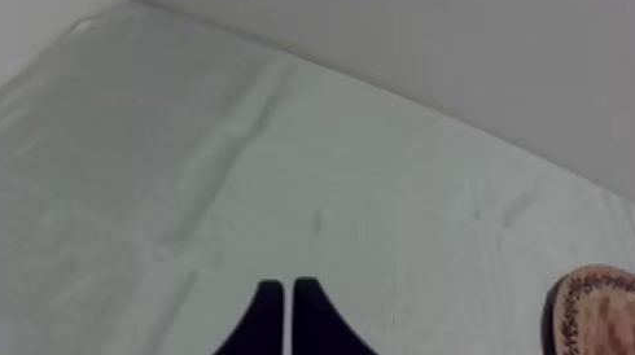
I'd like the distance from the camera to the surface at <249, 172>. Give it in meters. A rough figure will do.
0.43 m

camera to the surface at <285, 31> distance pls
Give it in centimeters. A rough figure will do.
61 cm

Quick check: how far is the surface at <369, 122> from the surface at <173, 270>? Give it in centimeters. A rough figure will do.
30 cm

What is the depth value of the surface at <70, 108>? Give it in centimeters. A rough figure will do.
43 cm

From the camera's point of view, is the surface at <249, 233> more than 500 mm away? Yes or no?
no

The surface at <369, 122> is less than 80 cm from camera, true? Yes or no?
yes

